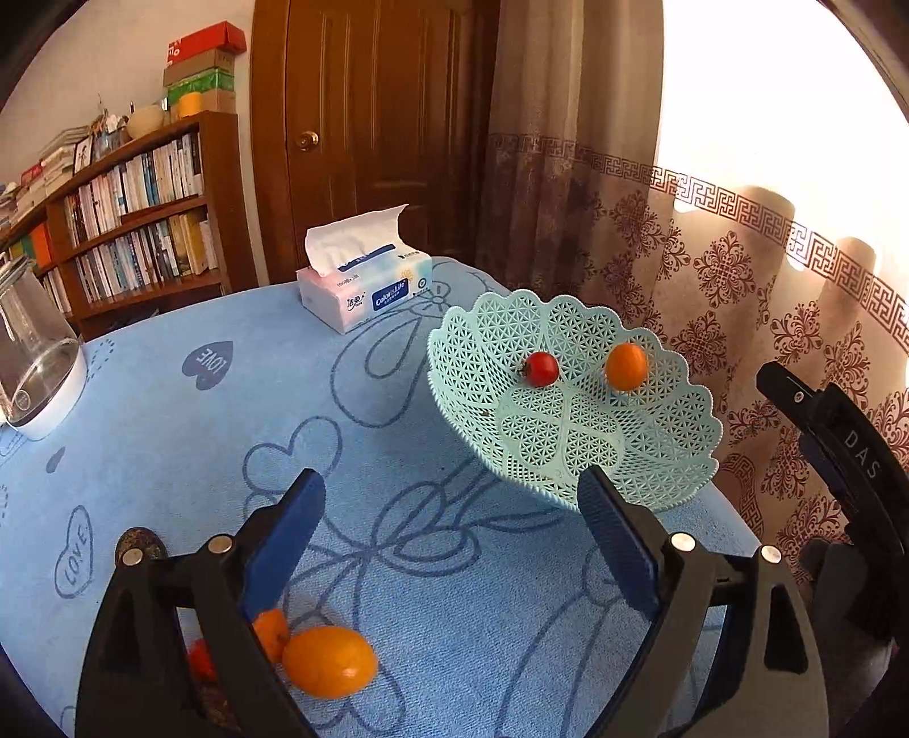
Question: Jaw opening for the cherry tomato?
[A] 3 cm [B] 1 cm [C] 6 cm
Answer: A

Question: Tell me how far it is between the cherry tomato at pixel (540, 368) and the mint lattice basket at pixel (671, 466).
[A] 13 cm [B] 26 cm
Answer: A

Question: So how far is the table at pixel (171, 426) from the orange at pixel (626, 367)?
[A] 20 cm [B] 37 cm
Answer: B

